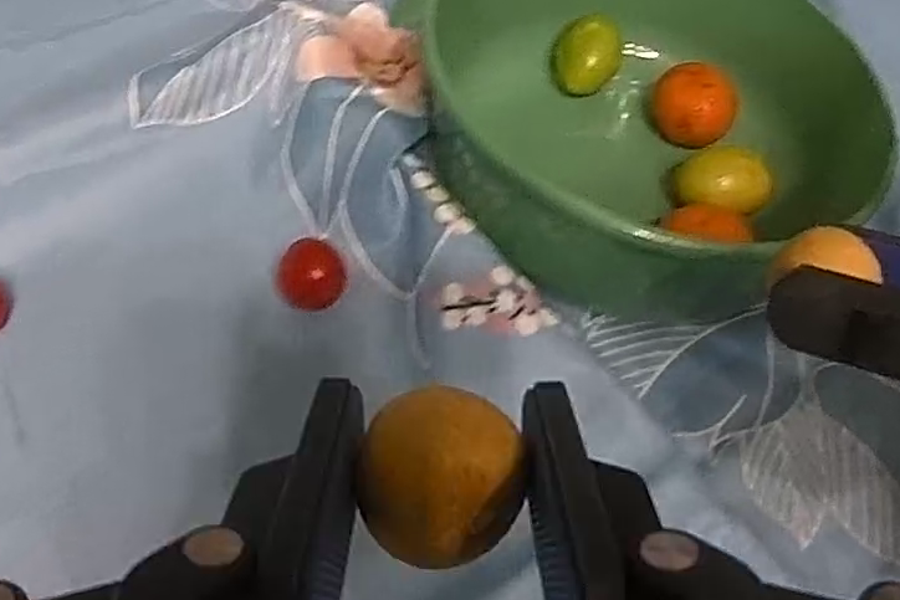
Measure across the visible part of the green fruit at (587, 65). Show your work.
Real size ≈ 4.2 cm
Edge pixels: (587, 15), (587, 96)
Size in pixels = 96 − 15 = 81 px
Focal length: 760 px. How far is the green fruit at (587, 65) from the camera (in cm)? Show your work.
Depth = focal length × real size / size in pixels = 760 × 4.2 / 81 = 39.4 cm
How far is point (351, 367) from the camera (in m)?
0.28
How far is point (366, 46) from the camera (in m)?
0.37
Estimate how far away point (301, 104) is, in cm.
32.8
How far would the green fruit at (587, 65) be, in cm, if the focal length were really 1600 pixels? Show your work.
Depth = focal length × real size / size in pixels = 1600 × 4.2 / 81 = 83.0 cm
